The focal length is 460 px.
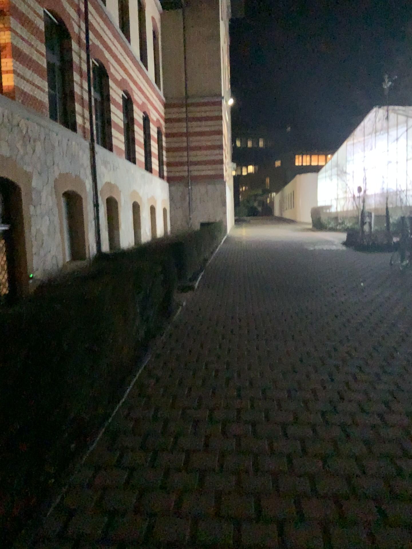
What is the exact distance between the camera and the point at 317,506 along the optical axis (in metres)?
2.22

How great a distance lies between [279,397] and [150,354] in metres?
1.53

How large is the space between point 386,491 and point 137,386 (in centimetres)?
202

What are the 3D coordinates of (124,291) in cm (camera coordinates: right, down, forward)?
(-75, 22, 427)

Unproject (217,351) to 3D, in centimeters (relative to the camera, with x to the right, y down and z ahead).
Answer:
(12, 83, 454)

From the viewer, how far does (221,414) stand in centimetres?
320

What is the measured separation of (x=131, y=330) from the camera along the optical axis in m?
4.50

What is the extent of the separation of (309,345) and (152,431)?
2247 mm

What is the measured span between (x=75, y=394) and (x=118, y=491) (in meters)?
0.89

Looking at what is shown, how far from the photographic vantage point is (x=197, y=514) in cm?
215

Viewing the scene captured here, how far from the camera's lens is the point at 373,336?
4895 millimetres

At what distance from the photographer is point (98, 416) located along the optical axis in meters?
3.19

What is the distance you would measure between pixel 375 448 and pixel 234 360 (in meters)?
1.73

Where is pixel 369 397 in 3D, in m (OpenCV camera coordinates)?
(1.23, 0.96, 3.44)

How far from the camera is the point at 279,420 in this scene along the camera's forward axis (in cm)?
310

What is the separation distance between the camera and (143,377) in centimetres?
389

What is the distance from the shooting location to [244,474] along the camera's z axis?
2.50m
